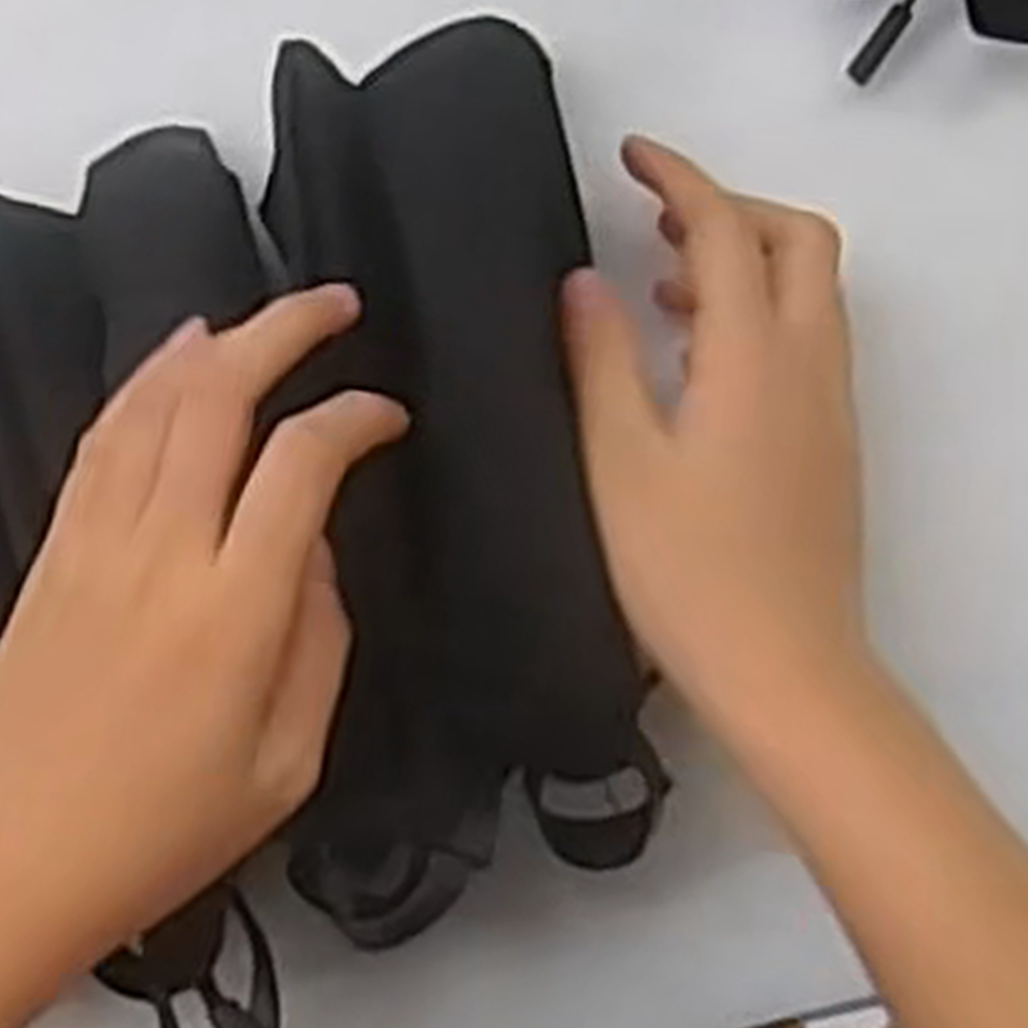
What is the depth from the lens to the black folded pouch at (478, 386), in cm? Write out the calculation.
Opposite edges: (419, 36), (586, 869)
True size across the view ≈ 21.3 cm
Apparent size = √((586 - 419)² + (869 - 36)²) = 850 px
Focal length ≈ 1900 px
Distance from the camera = focal length · true size / apparent size = 1900 · 21.3 / 850 = 47.6 cm
